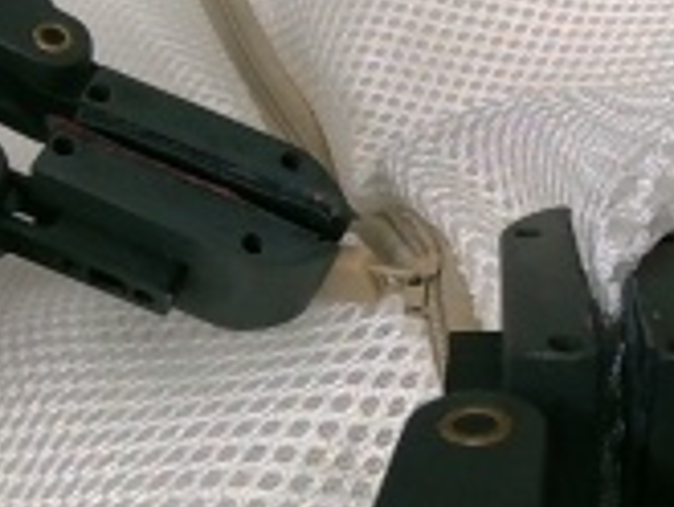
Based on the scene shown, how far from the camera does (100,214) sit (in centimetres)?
12.6

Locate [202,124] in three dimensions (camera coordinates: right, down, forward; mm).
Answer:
(-19, -18, 133)

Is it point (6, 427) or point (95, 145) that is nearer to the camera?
point (95, 145)

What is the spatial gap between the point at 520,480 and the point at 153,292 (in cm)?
8.1

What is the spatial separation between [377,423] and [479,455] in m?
0.06

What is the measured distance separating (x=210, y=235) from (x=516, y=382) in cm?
5.9

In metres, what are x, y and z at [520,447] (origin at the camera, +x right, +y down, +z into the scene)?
(0.014, 0.015, 0.066)

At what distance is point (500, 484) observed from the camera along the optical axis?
62 mm

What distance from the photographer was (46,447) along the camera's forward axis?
0.16m

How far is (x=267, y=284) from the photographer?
0.426 feet

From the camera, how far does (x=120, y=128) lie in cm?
13.0

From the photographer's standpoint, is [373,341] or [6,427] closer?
[373,341]

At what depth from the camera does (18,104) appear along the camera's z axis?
139 mm

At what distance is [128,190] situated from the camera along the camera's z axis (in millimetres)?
125

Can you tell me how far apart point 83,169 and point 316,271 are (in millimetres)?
34

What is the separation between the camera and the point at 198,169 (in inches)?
5.13

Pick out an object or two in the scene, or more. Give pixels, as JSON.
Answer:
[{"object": "tan zipper", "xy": [234, 18]}]
